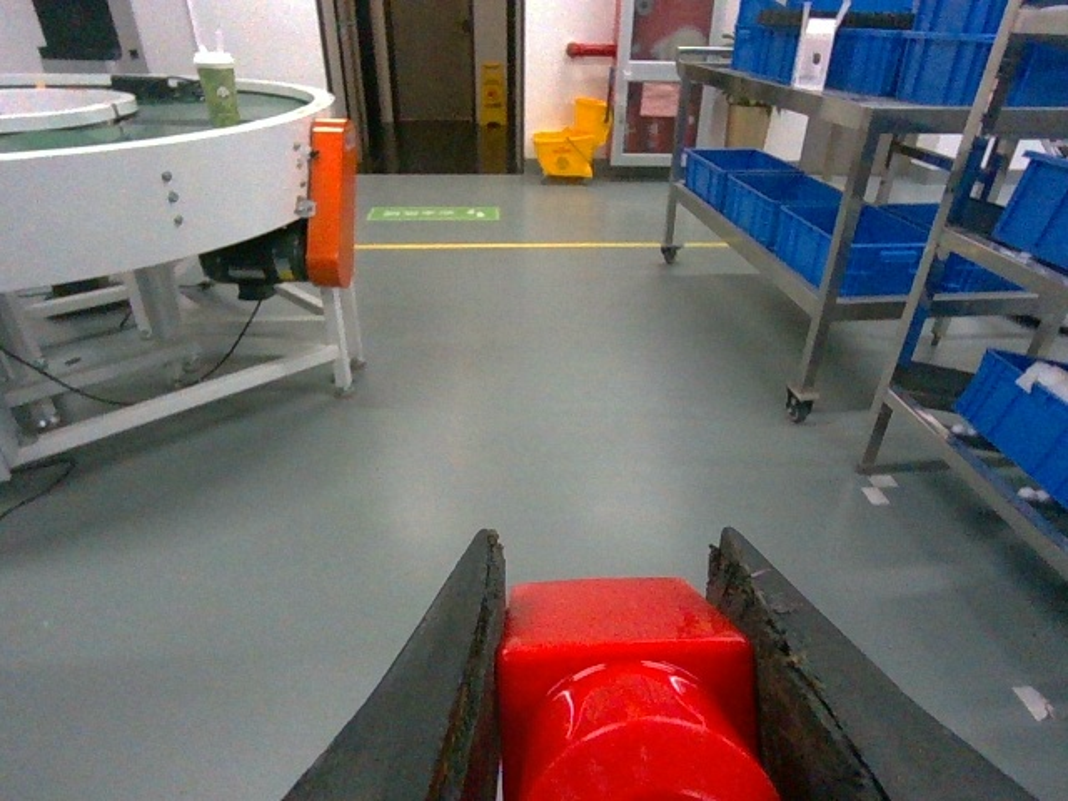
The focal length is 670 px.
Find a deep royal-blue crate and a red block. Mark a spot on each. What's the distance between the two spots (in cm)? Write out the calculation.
Deep royal-blue crate: at (1022, 421), depth: about 143.5 cm
Red block: at (628, 693), depth: about 7.4 cm
Difference in the image plane: about 102.2 cm
Depth difference = 143.5 - 7.4 = 136.1 cm
Total distance = sqrt(difference in the image plane^2 + depth difference^2) = sqrt(102.2^2 + 136.1^2) = 170.2 cm
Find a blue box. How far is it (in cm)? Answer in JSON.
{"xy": [1032, 226], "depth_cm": 133.8}
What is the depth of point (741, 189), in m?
2.433
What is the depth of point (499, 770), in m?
0.083
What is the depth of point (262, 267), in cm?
178.6
